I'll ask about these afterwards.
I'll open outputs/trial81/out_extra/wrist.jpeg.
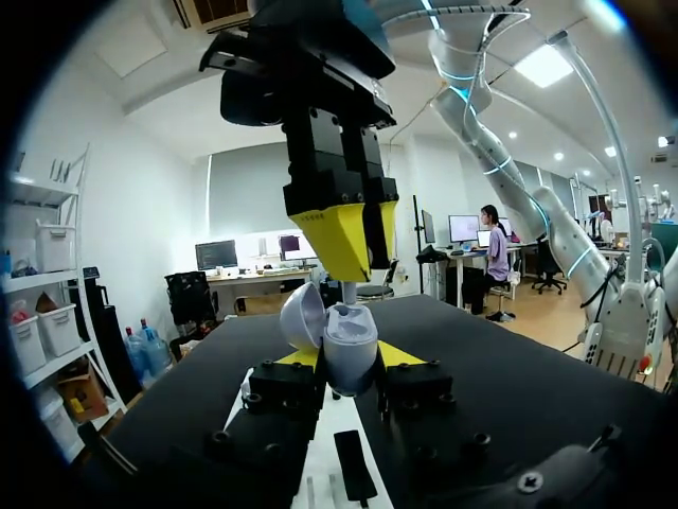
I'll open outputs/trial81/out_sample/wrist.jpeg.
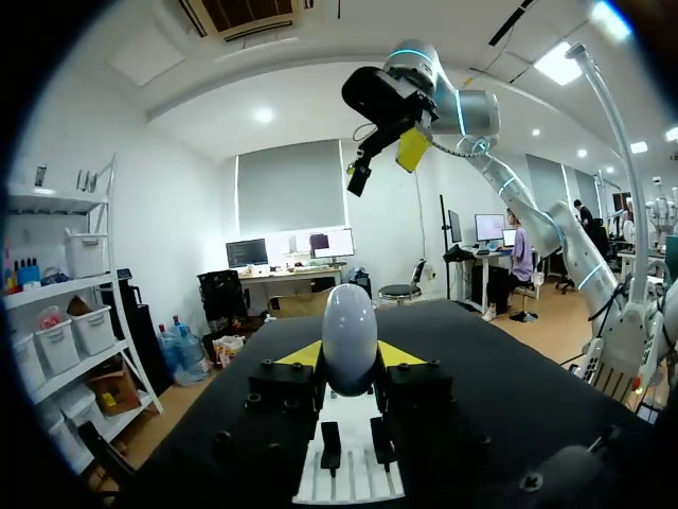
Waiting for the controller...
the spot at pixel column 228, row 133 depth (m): 2.1
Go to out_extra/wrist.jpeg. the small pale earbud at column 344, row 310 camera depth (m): 0.1
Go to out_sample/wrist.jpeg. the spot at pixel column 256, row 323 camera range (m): 2.3
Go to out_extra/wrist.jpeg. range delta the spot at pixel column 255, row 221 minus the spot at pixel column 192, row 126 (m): 0.9
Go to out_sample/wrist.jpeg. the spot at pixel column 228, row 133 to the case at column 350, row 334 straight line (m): 3.0
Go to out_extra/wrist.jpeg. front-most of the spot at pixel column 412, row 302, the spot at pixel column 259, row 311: spot at pixel column 412, row 302
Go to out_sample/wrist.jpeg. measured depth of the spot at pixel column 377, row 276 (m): 2.9
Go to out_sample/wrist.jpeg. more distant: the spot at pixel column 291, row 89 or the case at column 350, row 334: spot at pixel column 291, row 89
